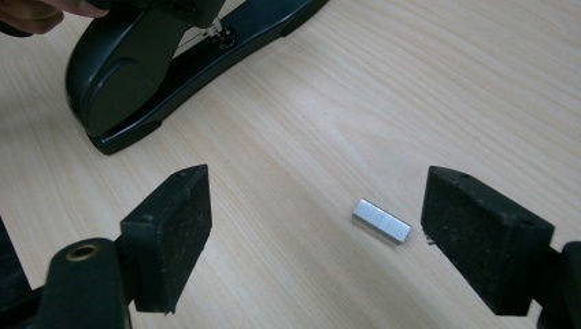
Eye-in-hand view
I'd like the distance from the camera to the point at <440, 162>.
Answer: Estimated at 20.2 cm.
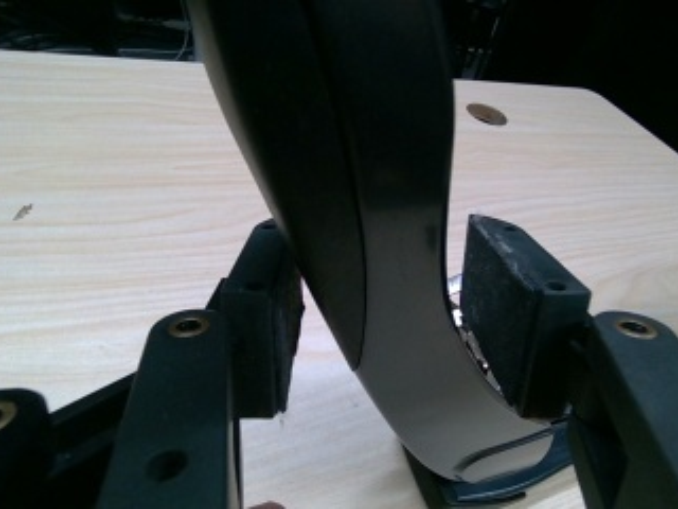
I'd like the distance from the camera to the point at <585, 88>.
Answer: Estimated at 130.6 cm.
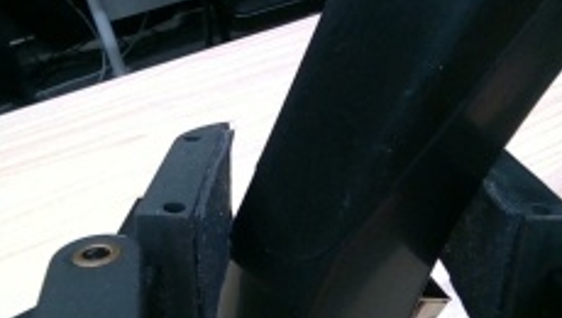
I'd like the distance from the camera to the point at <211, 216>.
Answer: Estimated at 8.3 cm.
